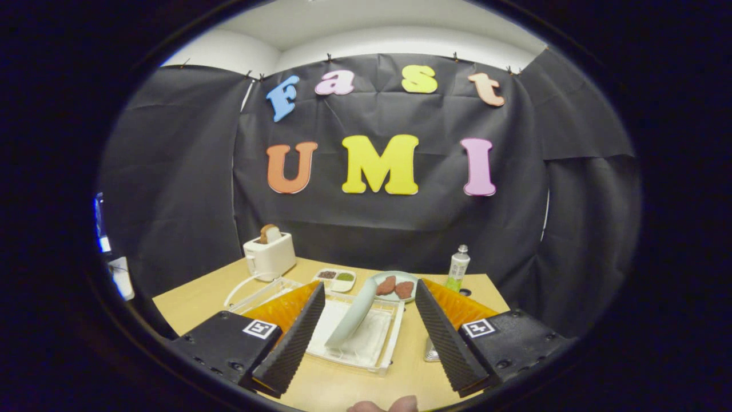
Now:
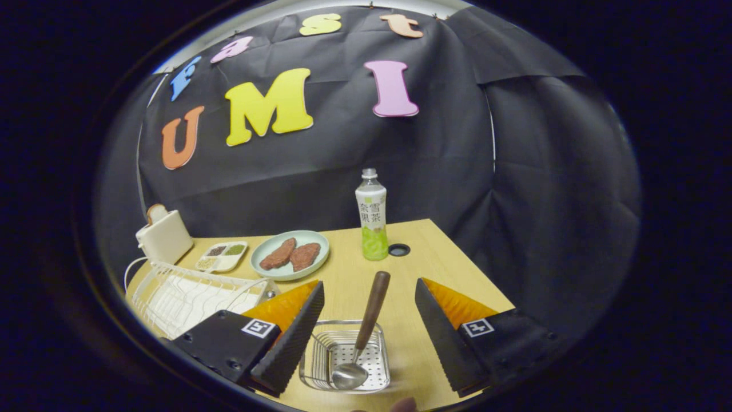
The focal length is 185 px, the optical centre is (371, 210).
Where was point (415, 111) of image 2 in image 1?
[493, 191]
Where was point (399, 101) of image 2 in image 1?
[483, 182]
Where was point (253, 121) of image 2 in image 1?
[368, 176]
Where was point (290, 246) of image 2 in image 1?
[392, 281]
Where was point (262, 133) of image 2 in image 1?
[375, 189]
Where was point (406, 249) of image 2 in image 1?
[468, 292]
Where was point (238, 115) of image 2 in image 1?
[355, 167]
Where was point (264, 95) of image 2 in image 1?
[380, 155]
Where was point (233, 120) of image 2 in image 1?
[350, 169]
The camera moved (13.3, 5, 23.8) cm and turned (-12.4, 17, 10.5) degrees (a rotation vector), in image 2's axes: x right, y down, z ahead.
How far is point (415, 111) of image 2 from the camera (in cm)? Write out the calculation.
Same point in image 1: (493, 191)
Lens distortion: too large to triangulate
Estimated depth ~ 54.5 cm
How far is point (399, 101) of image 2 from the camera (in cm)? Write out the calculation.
Same point in image 1: (483, 182)
Lens distortion: too large to triangulate
Estimated depth ~ 52.3 cm
